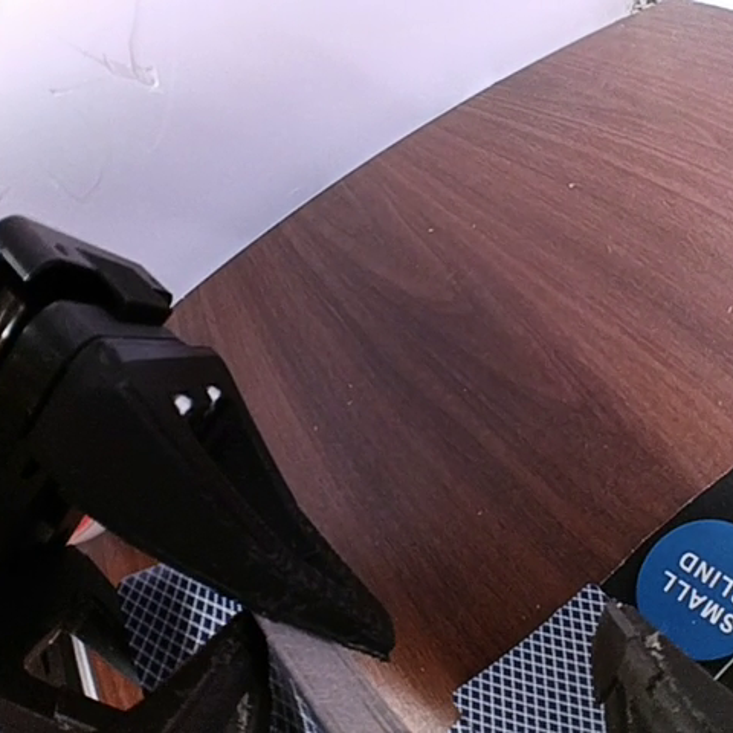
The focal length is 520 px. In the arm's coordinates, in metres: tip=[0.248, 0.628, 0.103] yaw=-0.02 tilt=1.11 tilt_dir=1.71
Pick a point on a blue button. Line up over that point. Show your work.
Blue button: pixel (706, 581)
Going straight down, the gripper lands at: (508, 666)
Error right in the image ≈ 0.069 m
Error up in the image ≈ 0.017 m
Image right, in the arm's axes = (cos(yaw), sin(yaw)) = (cos(-0.02), sin(-0.02)) = (1.000, -0.020)
Image up, in the arm's axes = (-sin(yaw), cos(yaw)) = (0.020, 1.000)
Move = error right · image right + error up · image up = 0.069 · (1.000, -0.020) + 0.017 · (0.020, 1.000) = (0.069, 0.016) m
Goal = tip + move = (0.248, 0.628) + (0.069, 0.016) = (0.317, 0.644) m
Length of the move = √(0.069² + 0.016²) = 0.071 m
Lined up before the move (within 0.02 m)? 0.071 ≥ 0.02, so no
